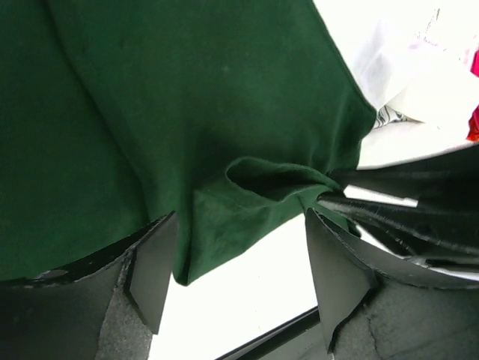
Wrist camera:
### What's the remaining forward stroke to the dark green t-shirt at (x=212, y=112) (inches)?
2.4in.

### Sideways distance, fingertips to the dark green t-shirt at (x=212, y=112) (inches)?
0.7in left.

